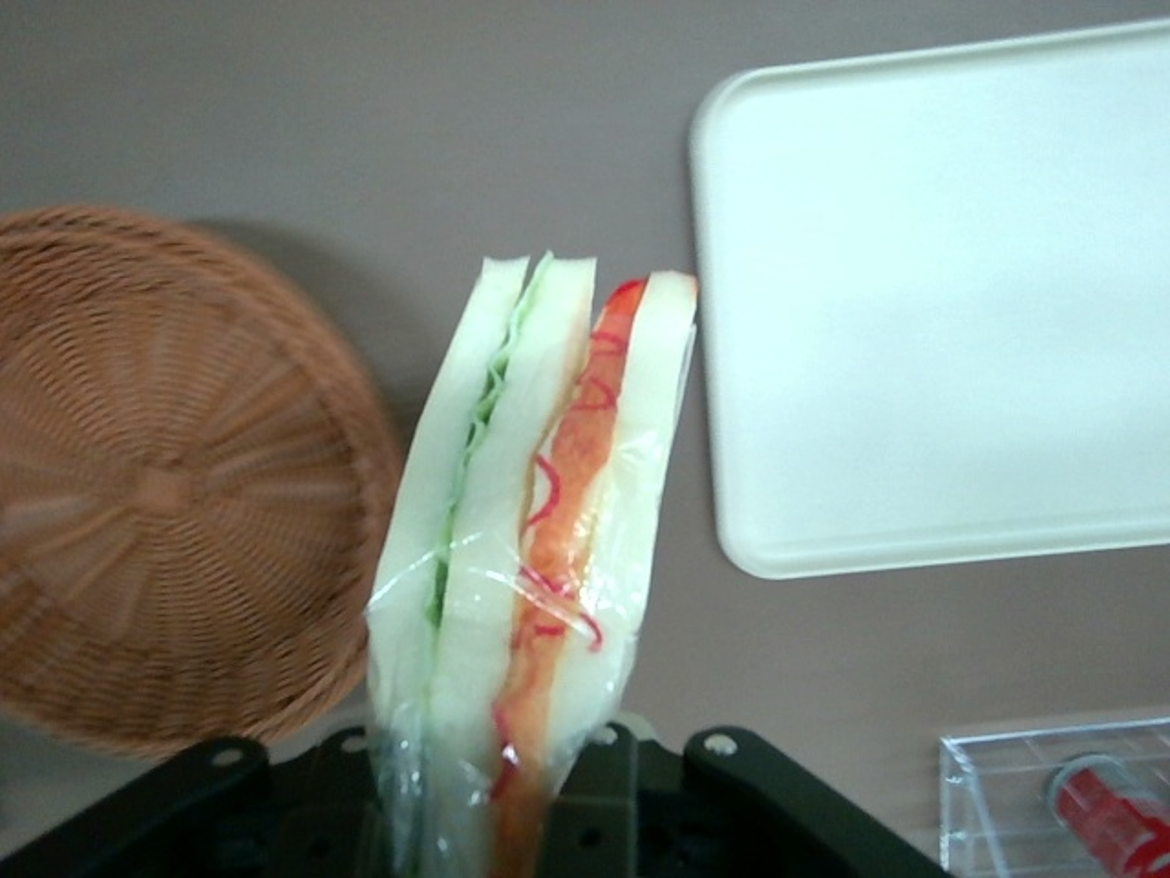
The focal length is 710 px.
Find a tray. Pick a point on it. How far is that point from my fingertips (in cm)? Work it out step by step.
Where the fingertips would meet: at (537, 675), depth ≈ 16.3 cm
Tray: at (933, 229), depth ≈ 36.5 cm
Forward = object depth - fingertip depth = 36.5 - 16.3 = 20.2 cm
Right of the fingertips ≈ 19.0 cm
Down from the fingertips ≈ -16.6 cm
Straight-line distance = √(forward² + right² + down²) = √(20.2² + 19.0² + (-16.6)²) = 32.3 cm
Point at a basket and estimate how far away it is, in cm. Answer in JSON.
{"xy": [202, 449], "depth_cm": 38.9}
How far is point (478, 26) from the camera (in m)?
0.349
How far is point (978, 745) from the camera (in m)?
0.444
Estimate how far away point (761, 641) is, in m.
0.430
